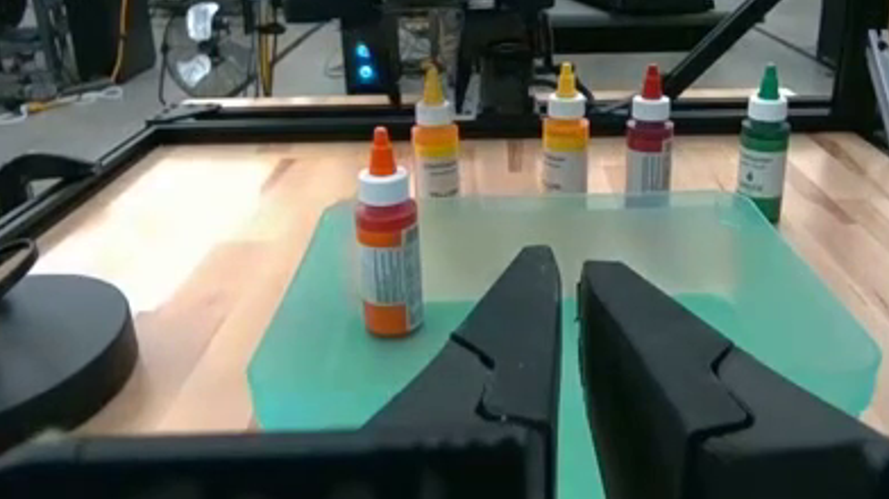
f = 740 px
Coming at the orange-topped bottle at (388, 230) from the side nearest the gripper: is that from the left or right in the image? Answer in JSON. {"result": "right"}
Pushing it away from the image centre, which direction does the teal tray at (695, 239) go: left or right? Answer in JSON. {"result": "right"}
